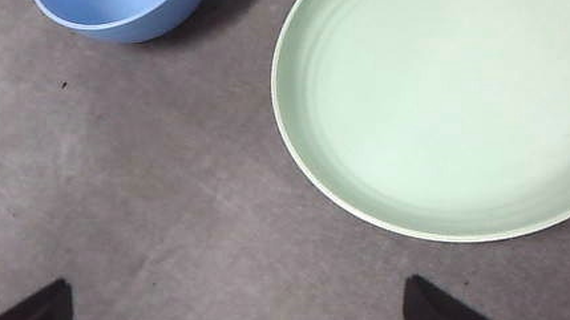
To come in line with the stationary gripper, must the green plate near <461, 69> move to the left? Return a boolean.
True
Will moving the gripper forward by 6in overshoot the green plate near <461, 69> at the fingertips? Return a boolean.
False
